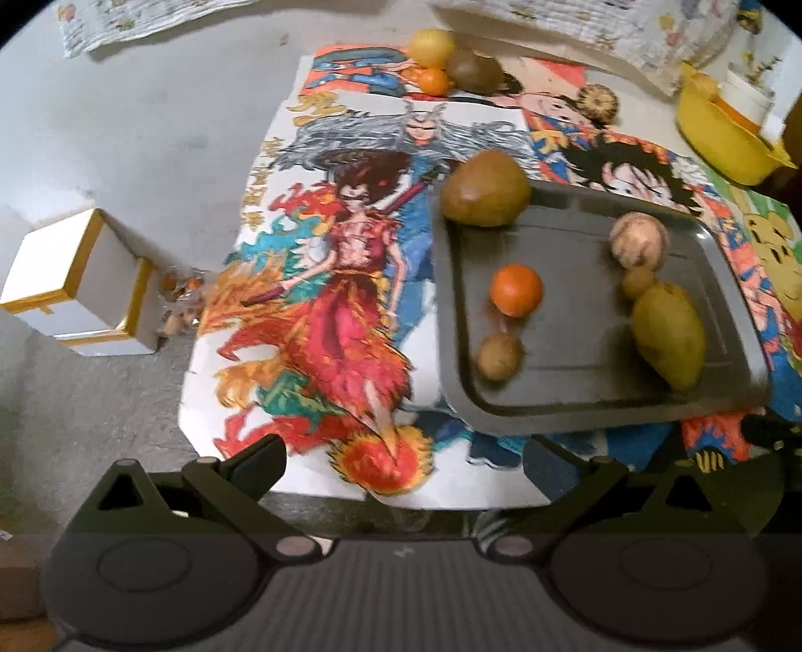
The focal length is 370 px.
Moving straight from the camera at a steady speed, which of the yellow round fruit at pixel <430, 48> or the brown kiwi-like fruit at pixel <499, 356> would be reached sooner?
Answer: The brown kiwi-like fruit
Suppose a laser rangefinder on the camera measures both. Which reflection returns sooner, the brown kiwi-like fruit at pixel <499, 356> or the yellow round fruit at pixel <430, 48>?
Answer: The brown kiwi-like fruit
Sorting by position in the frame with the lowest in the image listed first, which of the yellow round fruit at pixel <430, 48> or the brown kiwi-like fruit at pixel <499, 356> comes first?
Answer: The brown kiwi-like fruit
